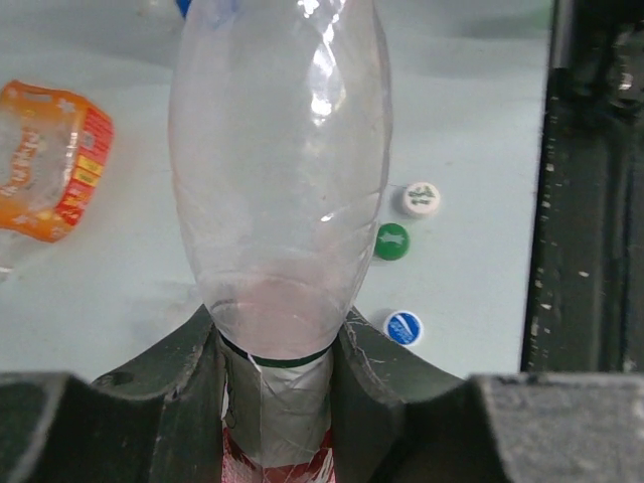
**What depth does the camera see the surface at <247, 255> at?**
Estimated at 8.1 centimetres.

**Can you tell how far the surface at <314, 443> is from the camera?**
10.7 centimetres, roughly.

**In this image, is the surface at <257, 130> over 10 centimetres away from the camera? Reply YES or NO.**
NO

